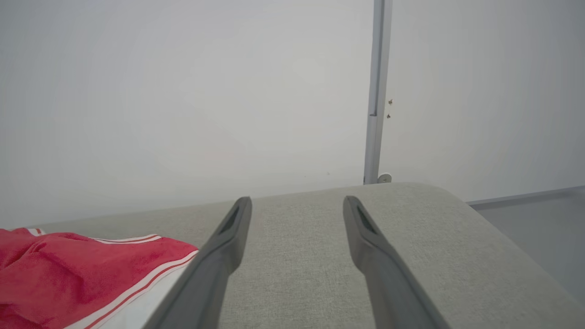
> What's the difference between how far the pale wall at (182, 92) is and how far the garment at (68, 274) is from the camera? Answer in meters.
0.288m
> Depth check: is point (491, 99) in front of point (253, 256) from the camera's point of view?
No
> Can you tell how far point (334, 78) is from the camera? Answer in meters.
0.527m
